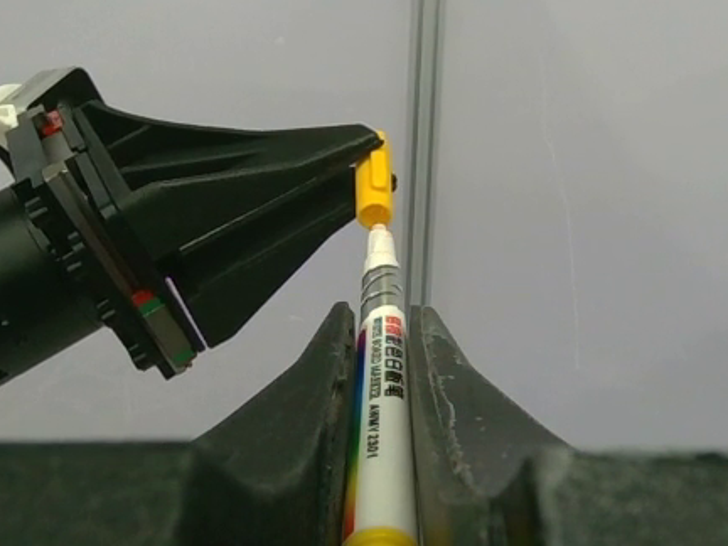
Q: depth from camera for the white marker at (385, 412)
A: 114 millimeters
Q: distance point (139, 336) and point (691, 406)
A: 655 millimeters
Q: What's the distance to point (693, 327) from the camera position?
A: 718 millimeters
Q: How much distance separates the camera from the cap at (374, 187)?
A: 223 millimeters
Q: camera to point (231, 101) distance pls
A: 767 millimeters
